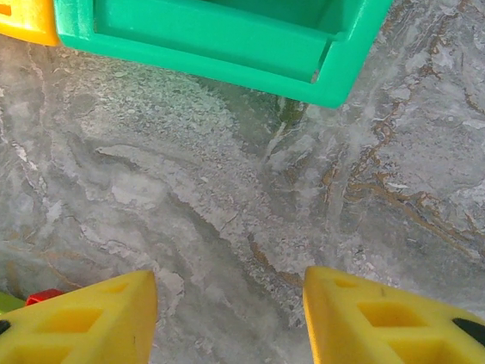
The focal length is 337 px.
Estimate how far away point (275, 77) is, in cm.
13.6
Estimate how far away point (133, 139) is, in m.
0.159
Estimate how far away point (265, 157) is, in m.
0.162
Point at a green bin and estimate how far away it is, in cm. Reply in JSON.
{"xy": [209, 37], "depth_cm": 13.0}
